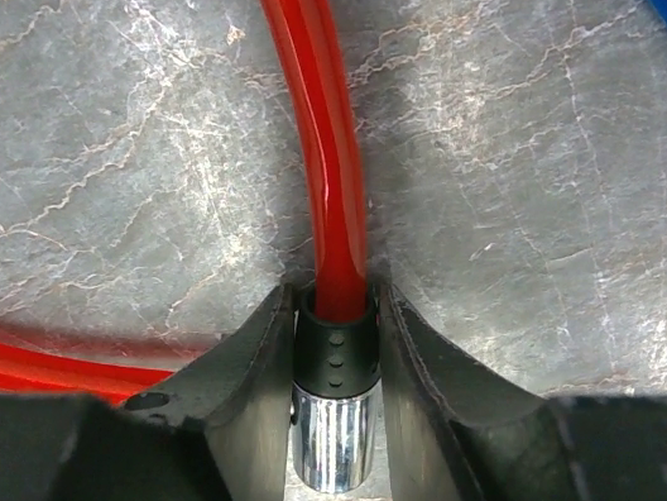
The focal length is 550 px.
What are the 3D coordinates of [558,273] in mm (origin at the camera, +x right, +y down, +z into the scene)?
(62, 6, 148)

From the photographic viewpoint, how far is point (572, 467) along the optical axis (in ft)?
0.105

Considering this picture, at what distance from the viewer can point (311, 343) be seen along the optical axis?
137 millimetres

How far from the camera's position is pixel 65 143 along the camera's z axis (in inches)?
5.15

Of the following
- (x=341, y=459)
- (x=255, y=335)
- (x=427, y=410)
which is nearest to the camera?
(x=427, y=410)

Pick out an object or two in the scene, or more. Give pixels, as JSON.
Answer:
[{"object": "red cable", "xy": [321, 118]}]

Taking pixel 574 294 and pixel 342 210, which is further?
pixel 574 294

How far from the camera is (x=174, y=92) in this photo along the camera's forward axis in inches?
4.90

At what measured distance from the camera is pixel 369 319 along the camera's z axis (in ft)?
0.454

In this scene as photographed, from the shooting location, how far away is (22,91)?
125 millimetres

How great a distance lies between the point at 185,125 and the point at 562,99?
0.290ft

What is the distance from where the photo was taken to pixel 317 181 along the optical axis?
12.4cm

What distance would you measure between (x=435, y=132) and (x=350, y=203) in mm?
26

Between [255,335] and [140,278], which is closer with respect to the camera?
[255,335]

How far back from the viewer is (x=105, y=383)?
0.160 metres

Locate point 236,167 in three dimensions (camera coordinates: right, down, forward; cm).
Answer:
(-2.4, -2.0, 13.3)

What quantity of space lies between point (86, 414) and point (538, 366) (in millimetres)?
153
